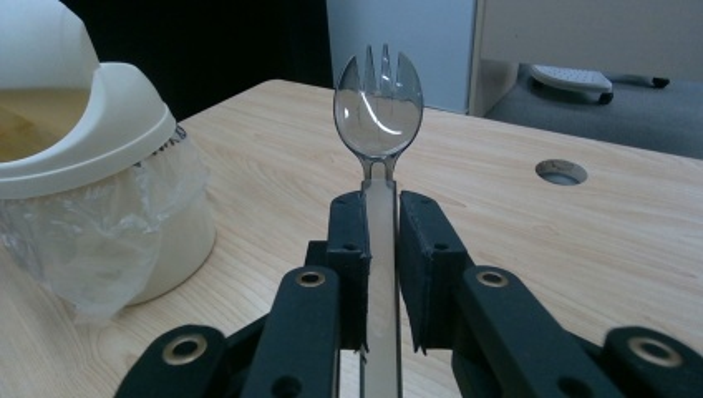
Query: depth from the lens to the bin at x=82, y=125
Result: approx. 0.224 meters
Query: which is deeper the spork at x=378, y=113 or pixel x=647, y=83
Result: pixel x=647, y=83
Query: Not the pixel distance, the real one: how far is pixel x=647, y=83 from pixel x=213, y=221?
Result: approx. 2.231 meters
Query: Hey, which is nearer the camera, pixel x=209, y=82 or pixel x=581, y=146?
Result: pixel x=581, y=146
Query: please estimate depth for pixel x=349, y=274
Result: approx. 0.076 meters
